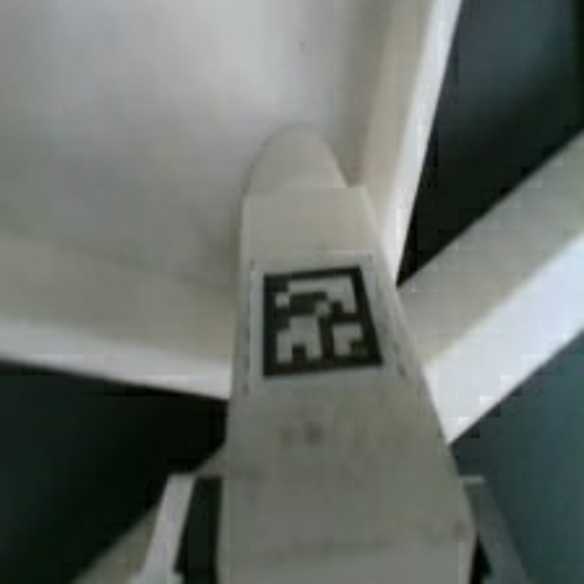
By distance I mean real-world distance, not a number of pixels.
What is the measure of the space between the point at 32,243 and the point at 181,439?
6.0 cm

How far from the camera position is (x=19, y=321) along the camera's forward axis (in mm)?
108

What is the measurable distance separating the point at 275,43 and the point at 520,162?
93 mm

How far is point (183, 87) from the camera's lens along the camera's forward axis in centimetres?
12.1

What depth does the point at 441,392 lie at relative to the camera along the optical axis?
131 mm

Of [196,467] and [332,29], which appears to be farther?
[196,467]

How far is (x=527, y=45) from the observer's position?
140 mm

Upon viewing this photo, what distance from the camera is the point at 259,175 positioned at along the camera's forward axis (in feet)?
0.415

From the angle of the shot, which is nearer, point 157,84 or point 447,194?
point 157,84

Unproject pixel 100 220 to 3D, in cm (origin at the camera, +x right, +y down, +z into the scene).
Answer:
(-6.0, -1.2, 12.6)

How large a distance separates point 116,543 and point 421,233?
5.14 inches

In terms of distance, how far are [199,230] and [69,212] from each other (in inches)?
1.50

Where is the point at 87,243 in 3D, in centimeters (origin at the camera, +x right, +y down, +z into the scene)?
(-6.4, -0.8, 12.7)

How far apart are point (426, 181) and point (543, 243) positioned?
38mm

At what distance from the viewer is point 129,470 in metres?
0.150

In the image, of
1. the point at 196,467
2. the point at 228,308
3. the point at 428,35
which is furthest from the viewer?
the point at 196,467

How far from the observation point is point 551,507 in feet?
0.657

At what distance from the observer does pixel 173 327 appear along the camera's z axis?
122 millimetres

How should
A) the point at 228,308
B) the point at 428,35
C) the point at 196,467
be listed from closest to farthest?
1. the point at 428,35
2. the point at 228,308
3. the point at 196,467

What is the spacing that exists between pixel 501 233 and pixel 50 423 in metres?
0.157

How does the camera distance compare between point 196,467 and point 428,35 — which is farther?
point 196,467

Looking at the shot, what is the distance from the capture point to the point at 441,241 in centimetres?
15.2

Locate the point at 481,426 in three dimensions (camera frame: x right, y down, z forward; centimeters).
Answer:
(8.0, 3.4, 18.0)
